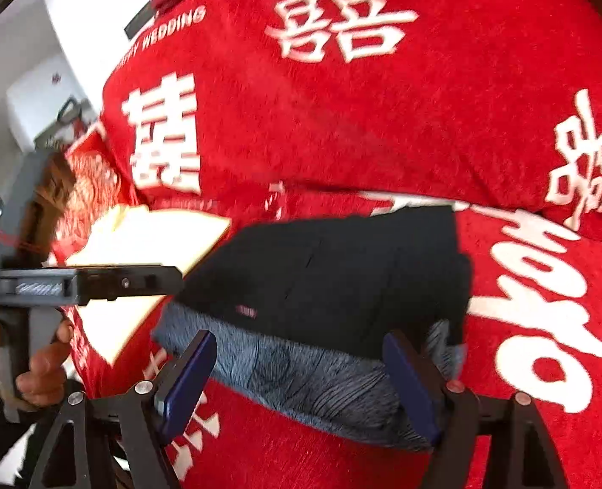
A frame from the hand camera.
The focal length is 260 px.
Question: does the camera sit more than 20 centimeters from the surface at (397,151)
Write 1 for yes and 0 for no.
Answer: 1

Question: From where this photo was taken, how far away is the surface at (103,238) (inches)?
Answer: The camera is 23.9 inches from the surface at (103,238).

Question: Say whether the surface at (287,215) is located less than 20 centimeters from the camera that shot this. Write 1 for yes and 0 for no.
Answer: 0

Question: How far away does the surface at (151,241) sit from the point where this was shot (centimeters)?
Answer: Somewhere near 52.0 centimeters.

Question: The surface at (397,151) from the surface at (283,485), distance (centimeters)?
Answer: Around 39.5 centimeters, point to point.

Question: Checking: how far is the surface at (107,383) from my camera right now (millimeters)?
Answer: About 286 millimeters from the camera.

